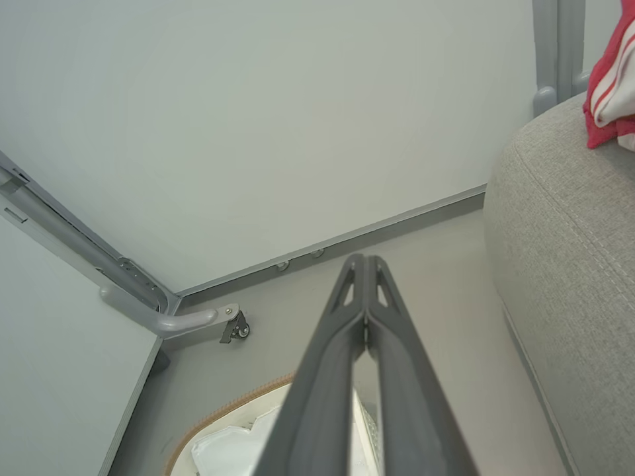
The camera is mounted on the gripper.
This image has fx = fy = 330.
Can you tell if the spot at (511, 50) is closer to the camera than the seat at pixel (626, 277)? no
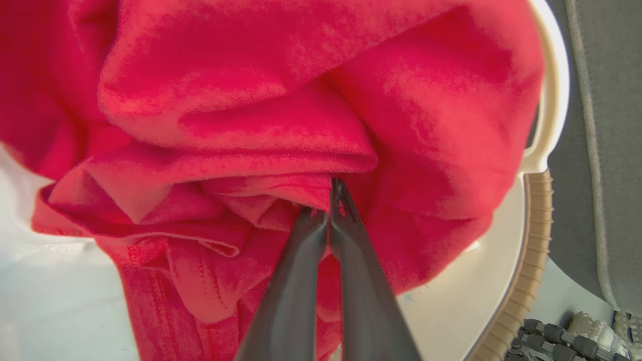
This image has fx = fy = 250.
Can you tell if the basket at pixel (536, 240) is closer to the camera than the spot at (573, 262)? yes
